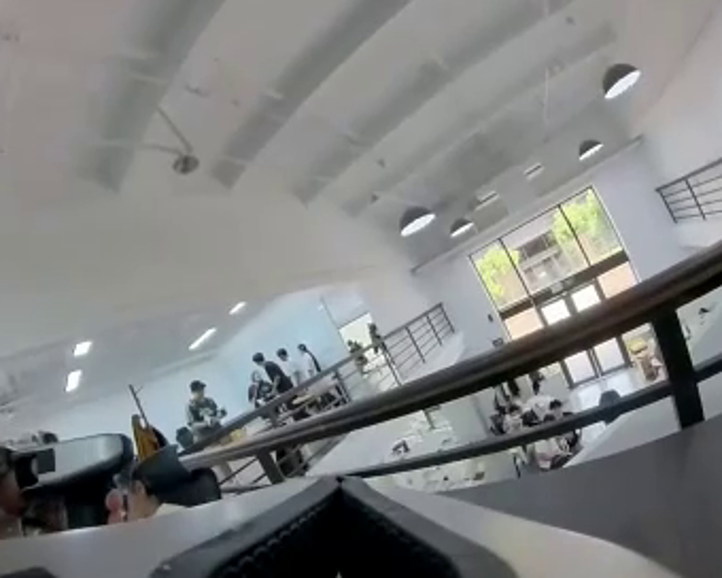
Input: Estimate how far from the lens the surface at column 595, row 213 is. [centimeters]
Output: 560.2cm
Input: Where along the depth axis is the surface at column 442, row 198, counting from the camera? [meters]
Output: 6.564m
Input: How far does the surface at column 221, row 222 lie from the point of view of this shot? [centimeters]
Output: 369.0cm
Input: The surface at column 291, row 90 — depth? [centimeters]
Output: 310.1cm
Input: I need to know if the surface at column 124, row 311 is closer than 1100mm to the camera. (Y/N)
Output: N
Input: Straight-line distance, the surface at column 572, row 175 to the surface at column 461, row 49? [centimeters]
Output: 349.5cm
